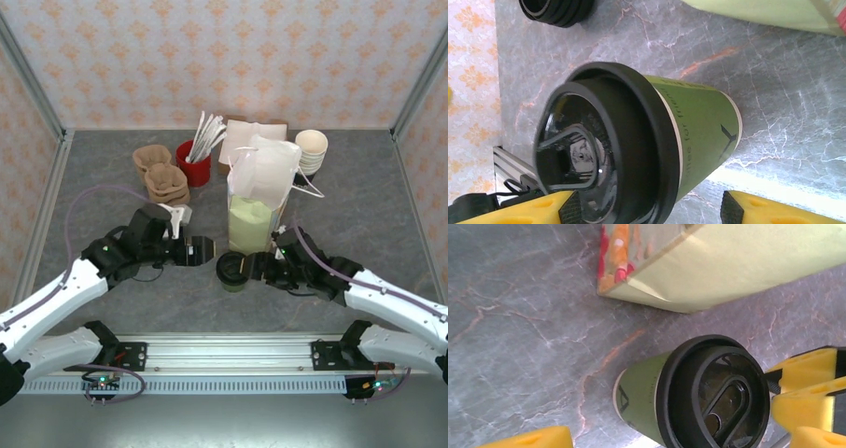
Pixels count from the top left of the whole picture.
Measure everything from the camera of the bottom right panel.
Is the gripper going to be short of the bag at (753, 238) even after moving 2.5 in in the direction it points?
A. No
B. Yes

B

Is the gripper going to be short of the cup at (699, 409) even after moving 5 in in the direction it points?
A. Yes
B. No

B

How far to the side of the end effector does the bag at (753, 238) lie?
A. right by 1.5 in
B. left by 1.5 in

A

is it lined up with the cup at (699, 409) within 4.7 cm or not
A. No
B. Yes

B

